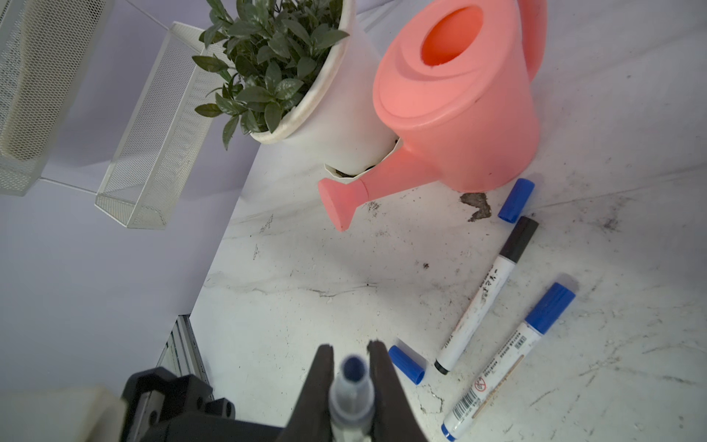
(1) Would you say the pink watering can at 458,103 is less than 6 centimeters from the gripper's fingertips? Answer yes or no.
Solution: no
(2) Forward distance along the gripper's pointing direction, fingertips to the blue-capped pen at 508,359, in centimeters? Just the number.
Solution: 5.2
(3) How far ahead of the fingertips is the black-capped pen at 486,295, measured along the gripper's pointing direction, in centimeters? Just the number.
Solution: 8.7
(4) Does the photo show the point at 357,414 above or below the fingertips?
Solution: below
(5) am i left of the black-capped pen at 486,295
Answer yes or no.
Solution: yes
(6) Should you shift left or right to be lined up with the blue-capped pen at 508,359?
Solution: right
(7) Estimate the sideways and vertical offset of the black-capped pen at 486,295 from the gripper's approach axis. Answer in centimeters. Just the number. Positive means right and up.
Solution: [11.2, -5.6]
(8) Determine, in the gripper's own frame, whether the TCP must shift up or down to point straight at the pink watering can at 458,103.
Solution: up
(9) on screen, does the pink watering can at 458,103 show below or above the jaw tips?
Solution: above
